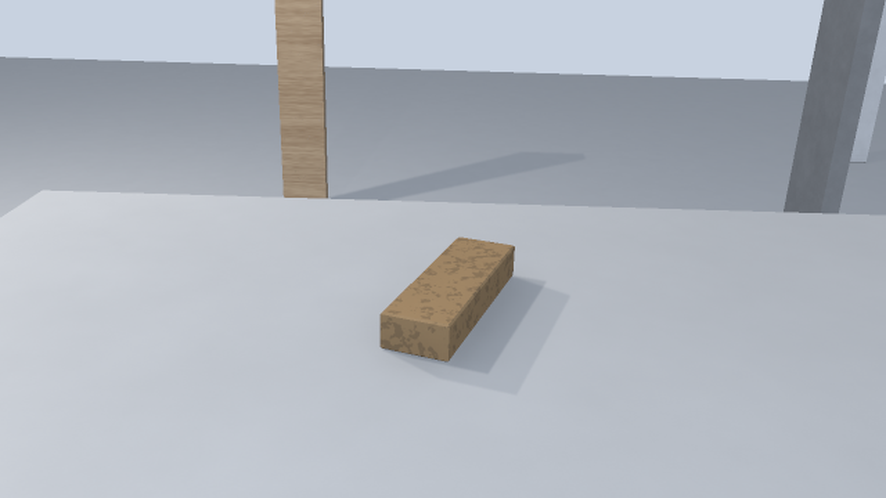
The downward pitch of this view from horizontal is 22°.
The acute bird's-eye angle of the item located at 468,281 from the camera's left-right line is 70°.
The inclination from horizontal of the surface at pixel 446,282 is 0°.
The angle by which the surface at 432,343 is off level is 90°.
